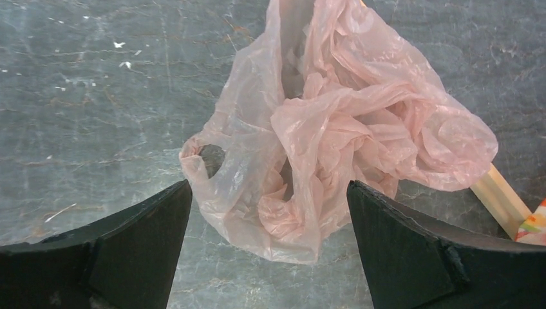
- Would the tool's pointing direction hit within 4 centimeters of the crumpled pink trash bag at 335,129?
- no
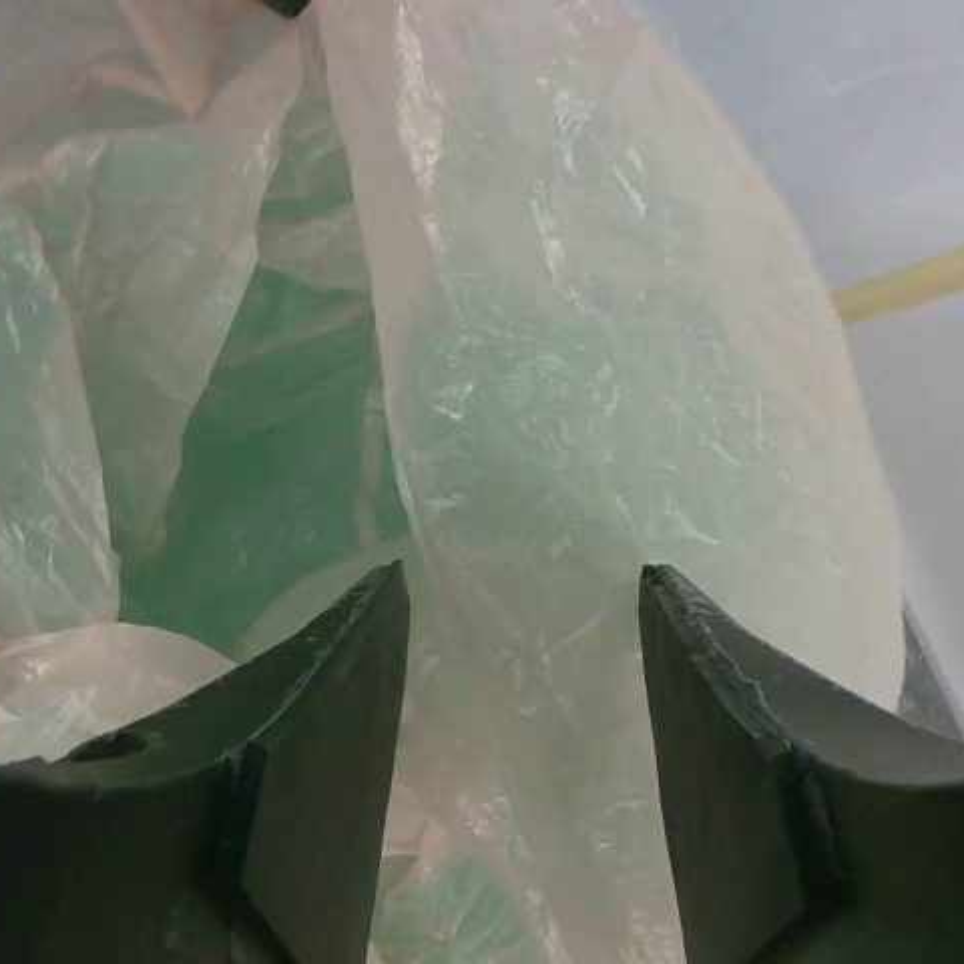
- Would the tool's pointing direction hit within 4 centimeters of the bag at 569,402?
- yes
